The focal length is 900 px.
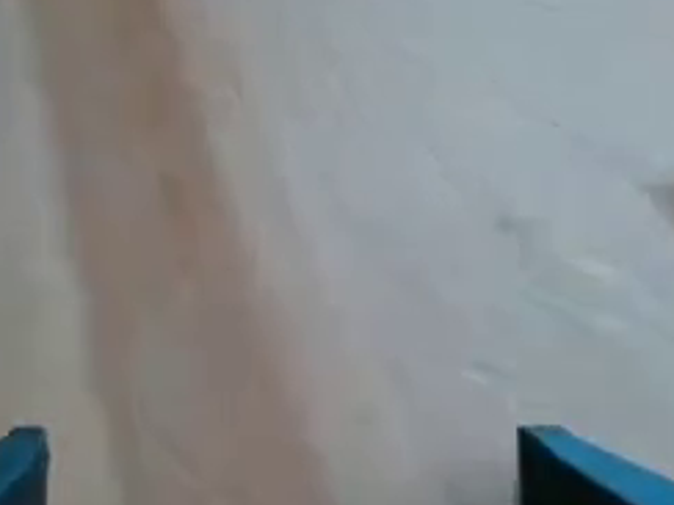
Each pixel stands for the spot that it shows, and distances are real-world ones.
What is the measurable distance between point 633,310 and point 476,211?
2.8 cm

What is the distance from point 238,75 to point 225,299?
0.168 feet

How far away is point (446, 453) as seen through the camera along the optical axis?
11.8 centimetres

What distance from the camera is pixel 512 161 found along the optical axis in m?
0.145

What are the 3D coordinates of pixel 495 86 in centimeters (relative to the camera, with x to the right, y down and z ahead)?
(2.5, -2.7, 15.5)

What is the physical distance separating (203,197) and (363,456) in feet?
0.190

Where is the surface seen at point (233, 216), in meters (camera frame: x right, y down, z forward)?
(-0.018, -0.006, 0.151)

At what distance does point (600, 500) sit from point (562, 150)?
68 mm

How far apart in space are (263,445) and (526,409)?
3.6 cm

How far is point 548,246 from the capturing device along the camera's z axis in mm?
134

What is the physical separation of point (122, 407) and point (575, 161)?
7.8cm

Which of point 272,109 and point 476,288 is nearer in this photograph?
point 476,288

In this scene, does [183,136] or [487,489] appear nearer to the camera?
[487,489]

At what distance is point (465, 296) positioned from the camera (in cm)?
13.2

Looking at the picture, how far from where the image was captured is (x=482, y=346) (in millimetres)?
127

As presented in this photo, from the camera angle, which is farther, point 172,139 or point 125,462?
point 172,139

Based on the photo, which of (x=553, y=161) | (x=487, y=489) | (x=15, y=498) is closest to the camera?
(x=15, y=498)

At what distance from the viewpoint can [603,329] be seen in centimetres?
12.4

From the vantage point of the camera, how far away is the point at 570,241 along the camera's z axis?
134mm

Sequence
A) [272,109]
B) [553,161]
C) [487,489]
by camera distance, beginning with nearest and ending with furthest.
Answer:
[487,489] < [553,161] < [272,109]

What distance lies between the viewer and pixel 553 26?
160mm

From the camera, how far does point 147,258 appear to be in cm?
15.0

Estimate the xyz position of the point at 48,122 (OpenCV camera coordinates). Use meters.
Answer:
(-0.059, -0.027, 0.178)
